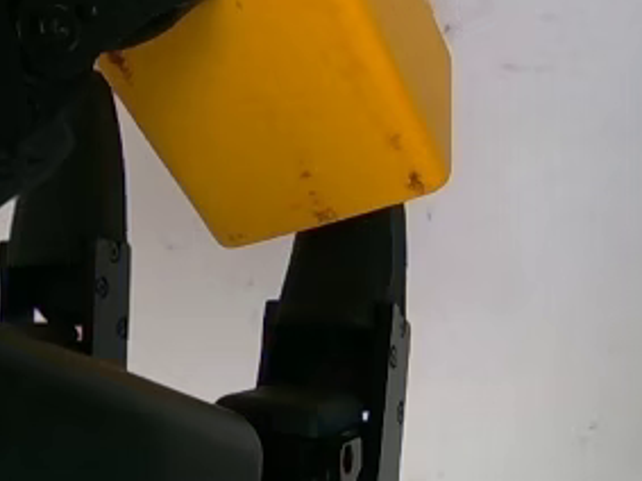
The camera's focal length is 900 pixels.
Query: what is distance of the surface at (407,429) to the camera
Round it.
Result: About 41 cm from the camera.
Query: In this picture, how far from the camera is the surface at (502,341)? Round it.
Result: I'd estimate 37 cm.
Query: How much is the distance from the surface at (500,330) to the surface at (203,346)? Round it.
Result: Roughly 12 cm.
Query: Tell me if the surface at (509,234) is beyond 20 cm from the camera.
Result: yes
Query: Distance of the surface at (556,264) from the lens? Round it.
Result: 34 cm, roughly.
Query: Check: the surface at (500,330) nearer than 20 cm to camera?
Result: no
